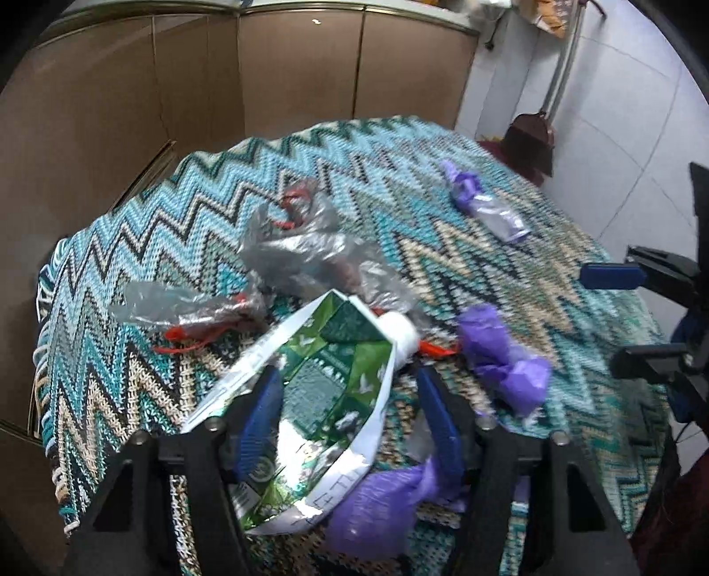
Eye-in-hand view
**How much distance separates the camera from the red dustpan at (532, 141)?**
approx. 55.9 cm

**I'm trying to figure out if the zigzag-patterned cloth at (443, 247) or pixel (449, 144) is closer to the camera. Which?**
the zigzag-patterned cloth at (443, 247)

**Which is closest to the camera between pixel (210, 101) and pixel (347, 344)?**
pixel (347, 344)

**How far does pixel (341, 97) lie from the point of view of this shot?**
approx. 85.4 cm

